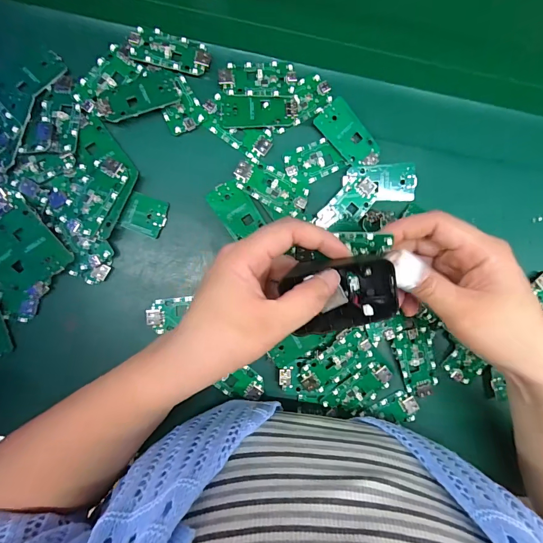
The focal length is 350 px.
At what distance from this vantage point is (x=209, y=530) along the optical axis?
0.557 feet

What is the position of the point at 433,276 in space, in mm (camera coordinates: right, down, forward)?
(100, 3, 216)

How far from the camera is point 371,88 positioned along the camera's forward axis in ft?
1.035

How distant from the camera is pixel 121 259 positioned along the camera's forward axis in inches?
11.41

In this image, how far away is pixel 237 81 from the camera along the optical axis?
0.293m

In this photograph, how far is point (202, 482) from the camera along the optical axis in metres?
0.180

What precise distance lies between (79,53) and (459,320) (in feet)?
1.137

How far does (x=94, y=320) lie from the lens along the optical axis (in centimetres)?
30.3

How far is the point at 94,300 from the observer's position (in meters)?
0.295

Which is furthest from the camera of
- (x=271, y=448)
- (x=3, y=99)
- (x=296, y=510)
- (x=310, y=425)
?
(x=3, y=99)

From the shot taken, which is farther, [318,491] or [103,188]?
[103,188]

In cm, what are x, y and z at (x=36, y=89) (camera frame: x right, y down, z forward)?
(-18.6, -14.4, 27.7)

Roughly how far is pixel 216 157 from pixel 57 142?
0.122 m

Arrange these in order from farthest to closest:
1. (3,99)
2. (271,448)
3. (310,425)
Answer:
(3,99)
(310,425)
(271,448)

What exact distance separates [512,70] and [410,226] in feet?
0.975

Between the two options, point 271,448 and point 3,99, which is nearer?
point 271,448

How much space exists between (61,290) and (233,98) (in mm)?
213

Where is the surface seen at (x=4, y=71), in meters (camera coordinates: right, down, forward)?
(-0.212, -0.159, 0.277)

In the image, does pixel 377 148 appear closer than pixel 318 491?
No

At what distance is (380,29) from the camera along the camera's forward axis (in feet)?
1.241

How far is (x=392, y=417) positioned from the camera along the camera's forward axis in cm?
30.8

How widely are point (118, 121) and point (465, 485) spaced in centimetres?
34.6

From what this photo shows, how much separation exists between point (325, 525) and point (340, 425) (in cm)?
8.1
